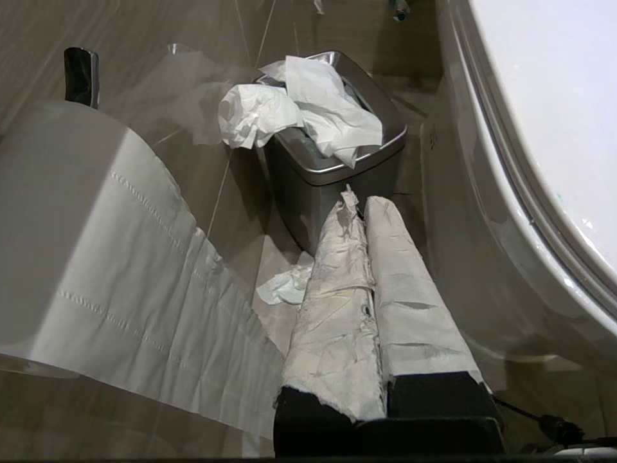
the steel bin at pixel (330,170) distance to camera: 556 mm.
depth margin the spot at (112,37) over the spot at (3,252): 165 mm.
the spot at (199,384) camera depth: 279 mm.
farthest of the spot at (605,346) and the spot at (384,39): The spot at (384,39).
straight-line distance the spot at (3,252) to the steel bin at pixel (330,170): 439 mm.
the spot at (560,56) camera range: 408 mm.
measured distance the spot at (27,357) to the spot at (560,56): 487 mm.
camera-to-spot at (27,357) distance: 138 mm.
